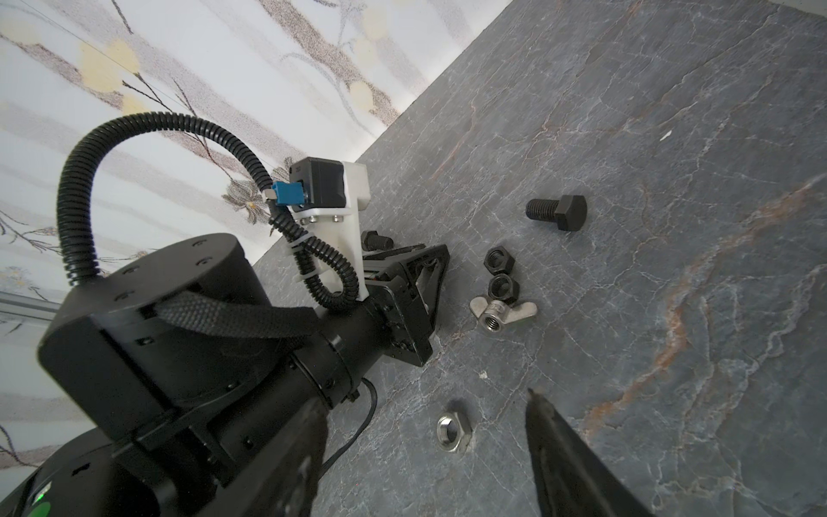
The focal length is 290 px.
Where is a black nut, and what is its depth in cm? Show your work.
Position in the image: (504, 288)
Edge pixels: (489, 282), (519, 293)
Apparent size = sqrt((519 - 489)**2 + (293 - 282)**2) = 32 px
Real size ~ 2.4 cm
Distance from the camera = focal length * real size / apparent size = 290 * 2.4 / 32 = 21.8 cm
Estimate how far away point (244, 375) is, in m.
0.14
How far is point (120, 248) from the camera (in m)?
0.60
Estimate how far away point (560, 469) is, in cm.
7.2
